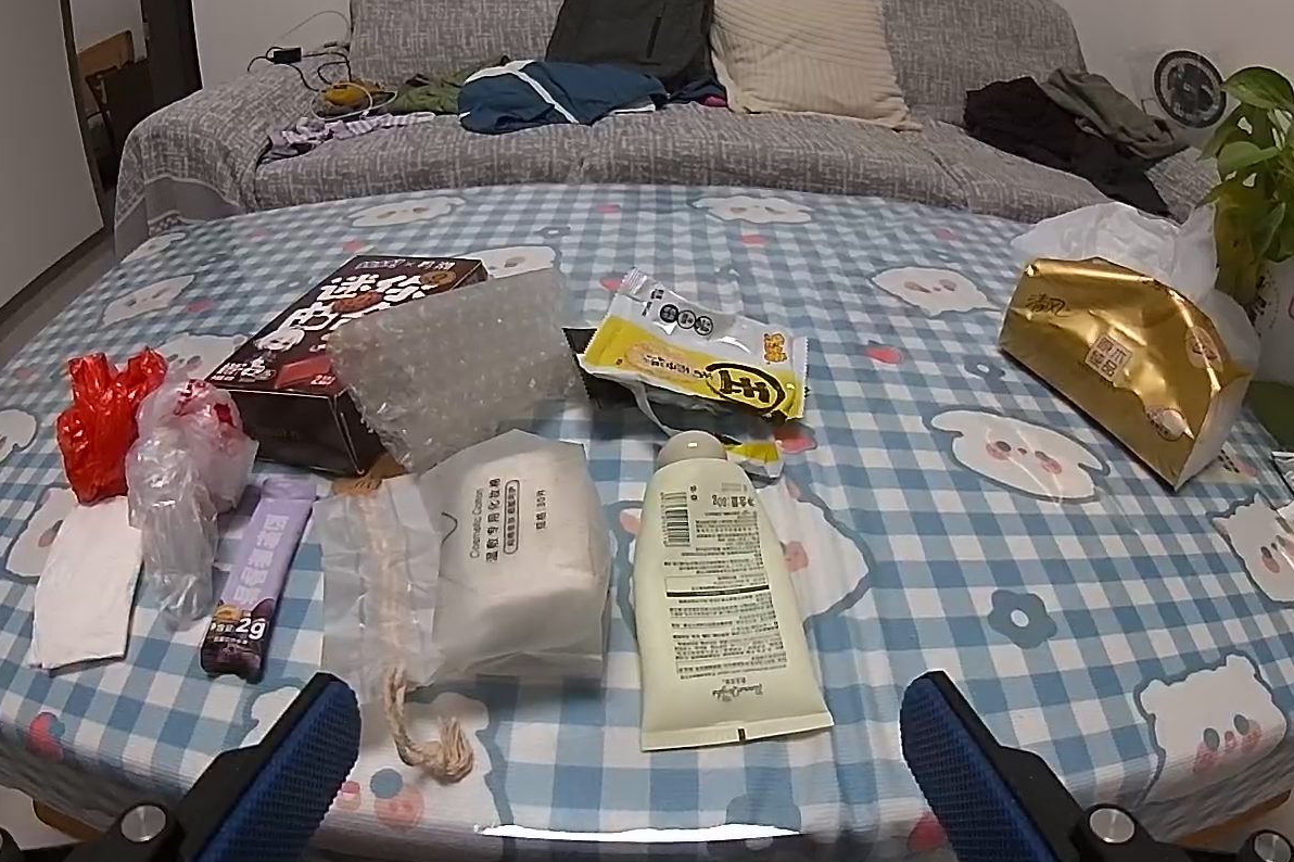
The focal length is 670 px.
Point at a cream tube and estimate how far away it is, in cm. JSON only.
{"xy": [718, 594], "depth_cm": 23.2}
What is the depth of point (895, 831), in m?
0.183
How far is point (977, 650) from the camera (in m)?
0.228
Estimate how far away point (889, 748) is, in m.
0.201
